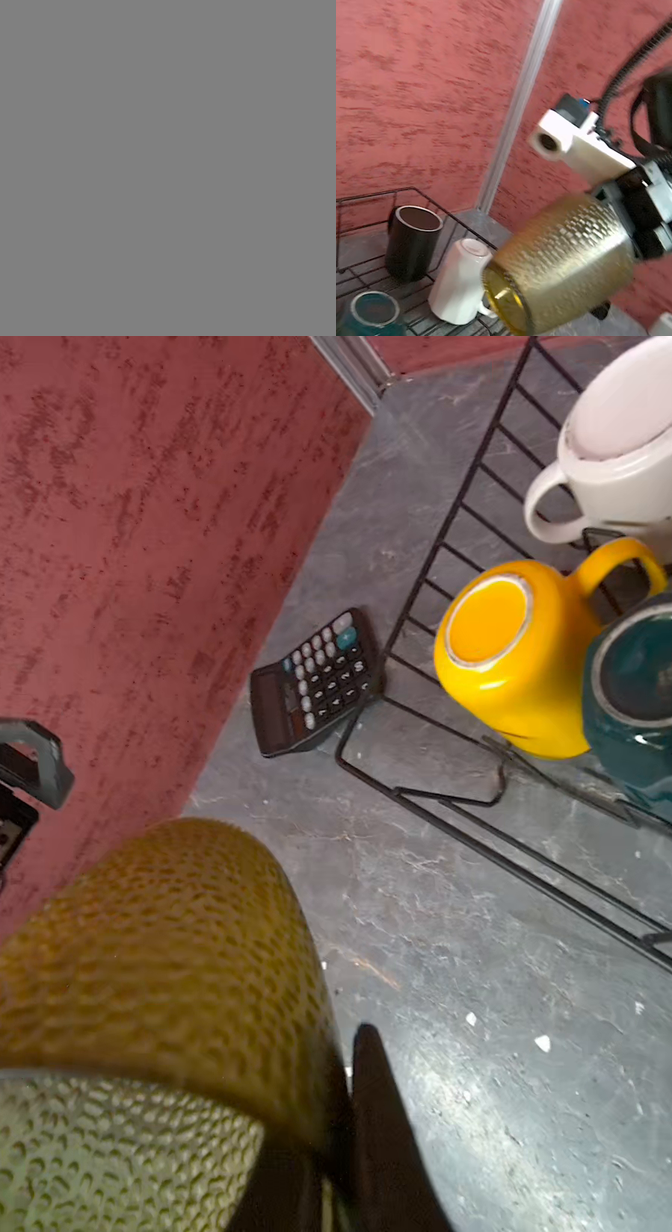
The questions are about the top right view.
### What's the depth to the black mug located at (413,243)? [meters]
0.530

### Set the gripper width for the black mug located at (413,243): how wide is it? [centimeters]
8.0

